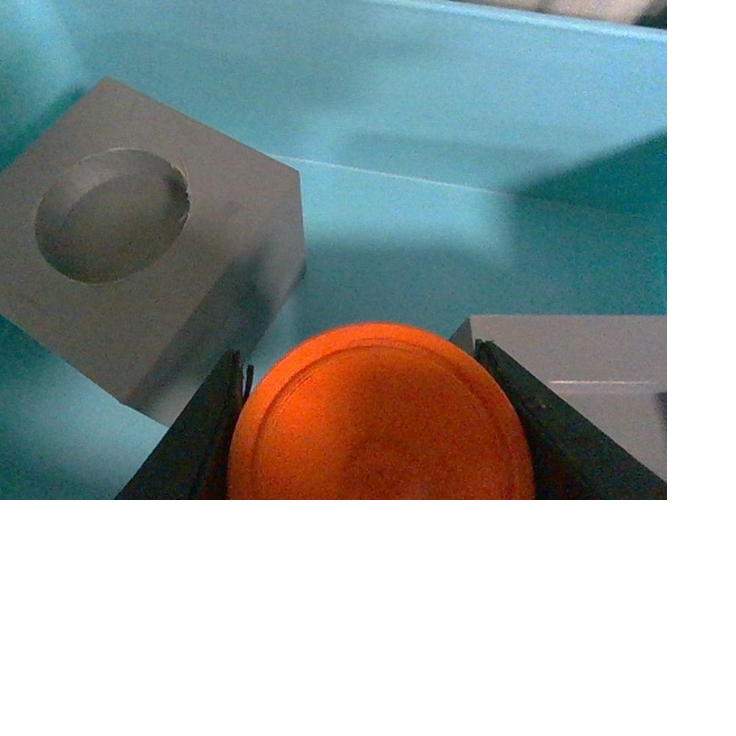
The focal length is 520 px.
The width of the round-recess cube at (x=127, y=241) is 4.6 inches.
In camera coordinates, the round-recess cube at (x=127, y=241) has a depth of 6.9 inches.
